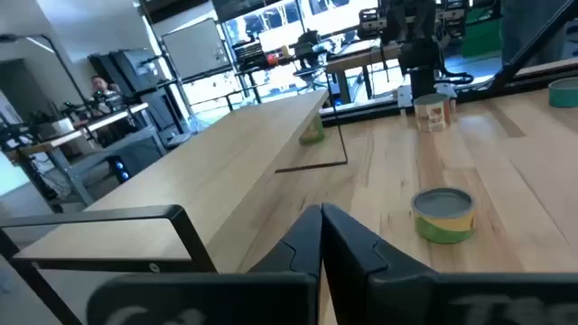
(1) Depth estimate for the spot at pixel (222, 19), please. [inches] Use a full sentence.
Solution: Relative to the camera, the spot at pixel (222, 19) sits at a depth of 161.7 inches.
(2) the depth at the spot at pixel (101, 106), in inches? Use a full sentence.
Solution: The camera's distance to the spot at pixel (101, 106) comes out to 131.7 inches.
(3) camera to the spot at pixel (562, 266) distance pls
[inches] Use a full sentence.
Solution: The distance between the lens and the spot at pixel (562, 266) is 10.2 inches.
